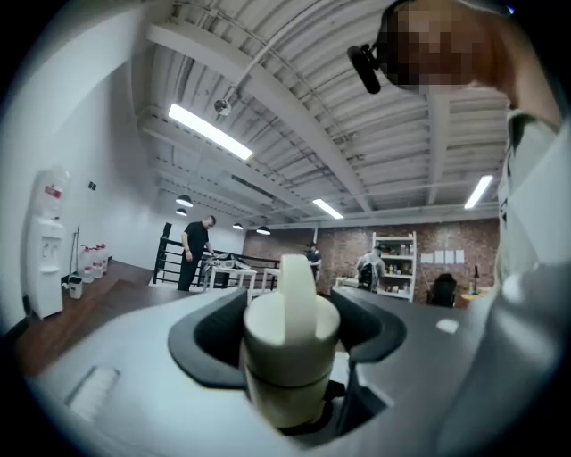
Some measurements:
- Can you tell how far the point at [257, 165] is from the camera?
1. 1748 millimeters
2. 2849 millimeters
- 2. 2849 millimeters
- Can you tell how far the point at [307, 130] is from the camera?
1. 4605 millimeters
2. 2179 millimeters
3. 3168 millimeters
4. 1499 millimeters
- 4. 1499 millimeters
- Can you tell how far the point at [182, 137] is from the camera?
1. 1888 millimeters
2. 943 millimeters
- 1. 1888 millimeters
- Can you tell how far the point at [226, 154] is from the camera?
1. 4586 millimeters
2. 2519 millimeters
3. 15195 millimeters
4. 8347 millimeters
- 2. 2519 millimeters
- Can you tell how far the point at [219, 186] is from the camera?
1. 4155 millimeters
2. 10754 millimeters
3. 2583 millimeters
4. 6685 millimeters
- 1. 4155 millimeters
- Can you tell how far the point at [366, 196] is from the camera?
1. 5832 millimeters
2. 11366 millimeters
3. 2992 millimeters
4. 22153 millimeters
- 3. 2992 millimeters
